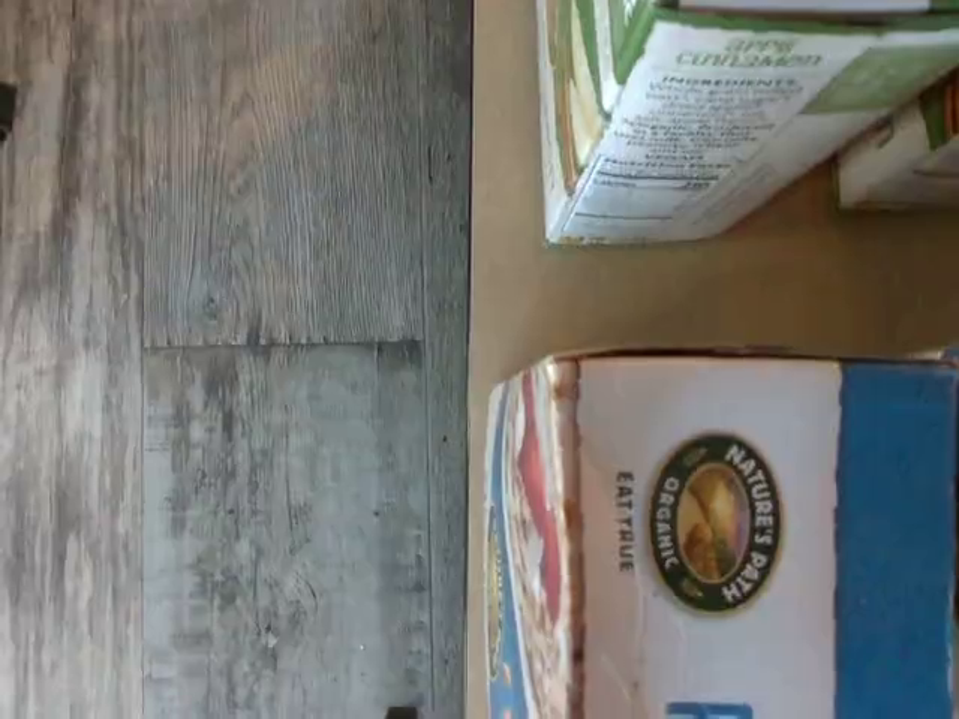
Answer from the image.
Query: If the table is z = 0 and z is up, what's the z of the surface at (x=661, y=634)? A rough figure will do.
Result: 20cm
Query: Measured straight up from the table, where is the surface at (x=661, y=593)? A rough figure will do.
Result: 20cm
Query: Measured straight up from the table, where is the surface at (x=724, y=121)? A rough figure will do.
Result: 15cm
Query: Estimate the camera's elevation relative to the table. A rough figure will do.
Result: 34cm
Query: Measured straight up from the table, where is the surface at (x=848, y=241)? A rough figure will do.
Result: 0cm
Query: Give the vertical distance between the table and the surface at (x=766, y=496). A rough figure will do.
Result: 20cm
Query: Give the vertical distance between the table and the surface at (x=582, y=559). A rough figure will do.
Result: 20cm
